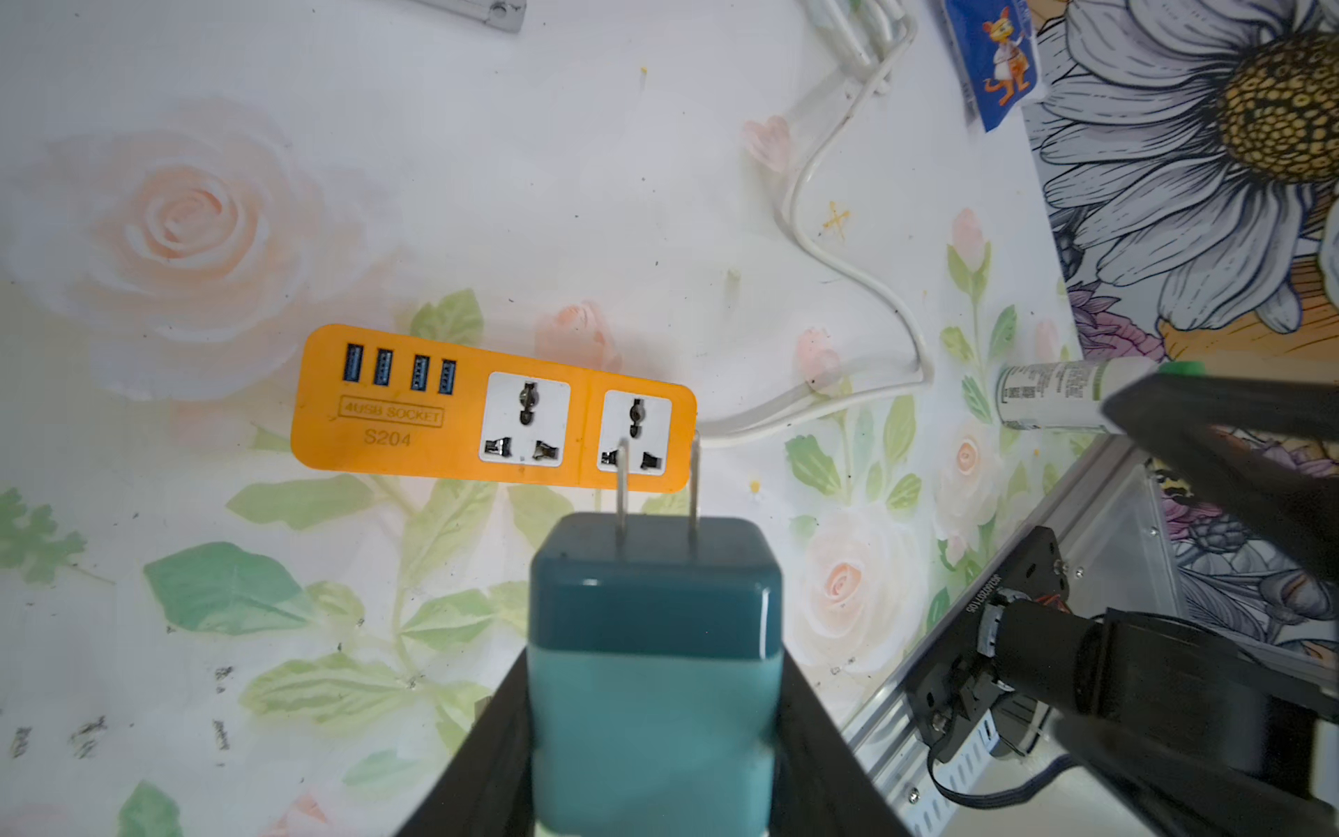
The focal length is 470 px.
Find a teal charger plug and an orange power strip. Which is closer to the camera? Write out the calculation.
Teal charger plug: pixel (657, 652), depth: about 8.3 cm
Orange power strip: pixel (406, 405), depth: about 17.8 cm
Depths: 8.3 < 17.8
Closer to the camera: teal charger plug
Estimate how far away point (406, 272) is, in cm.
20.7
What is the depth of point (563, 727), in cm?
8.4
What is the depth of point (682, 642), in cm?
8.3
